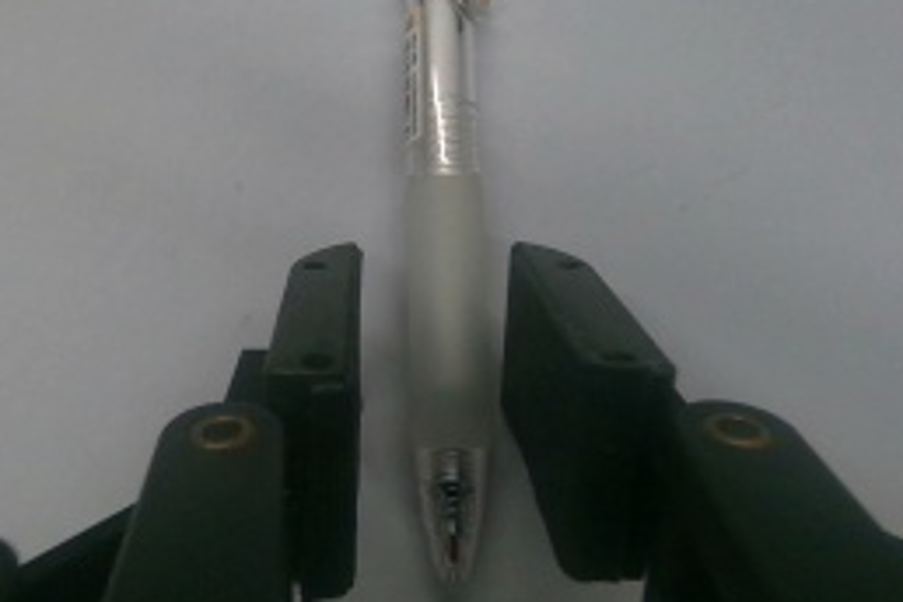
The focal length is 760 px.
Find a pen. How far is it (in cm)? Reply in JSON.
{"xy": [449, 365], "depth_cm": 10.2}
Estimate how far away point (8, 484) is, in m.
0.105
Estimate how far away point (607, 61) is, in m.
0.131
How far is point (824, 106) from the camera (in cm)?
12.8
